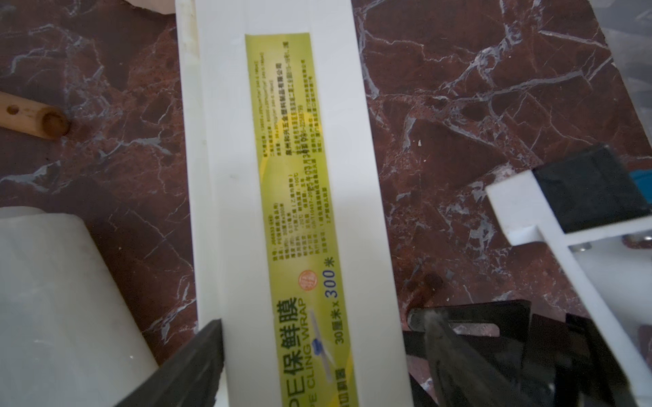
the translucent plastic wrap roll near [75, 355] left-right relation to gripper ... Left
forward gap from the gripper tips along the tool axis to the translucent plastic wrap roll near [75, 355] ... 1.2 cm
